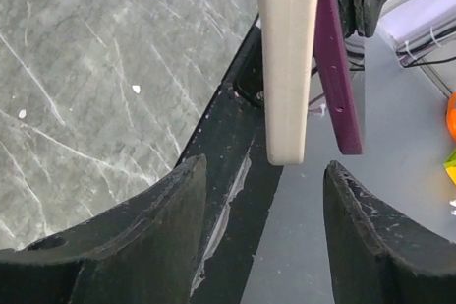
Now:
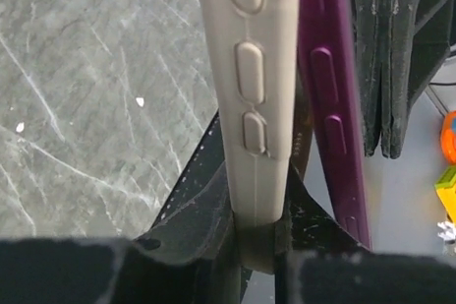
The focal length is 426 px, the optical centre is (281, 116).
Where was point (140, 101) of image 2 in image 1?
[136, 88]
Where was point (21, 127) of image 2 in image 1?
[23, 113]
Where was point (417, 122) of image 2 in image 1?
[421, 106]
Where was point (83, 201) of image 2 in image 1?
[85, 180]
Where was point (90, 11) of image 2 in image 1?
[83, 7]
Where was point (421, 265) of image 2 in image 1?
on the gripper
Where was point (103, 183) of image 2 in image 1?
[104, 164]
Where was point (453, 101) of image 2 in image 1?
out of view
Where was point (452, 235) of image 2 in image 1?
out of view
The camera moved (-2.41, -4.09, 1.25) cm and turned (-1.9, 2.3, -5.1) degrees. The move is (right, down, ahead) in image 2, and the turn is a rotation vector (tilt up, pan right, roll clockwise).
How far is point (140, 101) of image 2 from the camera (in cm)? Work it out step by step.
Match in image 1: (136, 88)
Lens distortion: small
Corrected for the turn = (136, 88) rotated by (1.9, -2.3, 5.1) degrees = (120, 59)
Parallax in y = 59 - 101 = -42 px
Pixels from centre = 59 - 116 = -57 px
Depth = (focal length × move down - pixels from centre × move ahead) / parallax = (426 × (-4.09) - (-57) × 1.25) / (-42) = (-1742.34 - (-71.25)) / (-42) = -1671.09 / (-42) = 39.8 cm
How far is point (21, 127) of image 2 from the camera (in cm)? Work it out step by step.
Match in image 1: (23, 113)
Lens distortion: small
Corrected for the turn = (23, 113) rotated by (1.9, -2.3, 5.1) degrees = (1, 74)
Parallax in y = 74 - 127 = -53 px
Pixels from centre = 74 - 116 = -42 px
Depth = (focal length × move down - pixels from centre × move ahead) / parallax = (426 × (-4.09) - (-42) × 1.25) / (-53) = (-1742.34 - (-52.5)) / (-53) = -1689.84 / (-53) = 31.9 cm
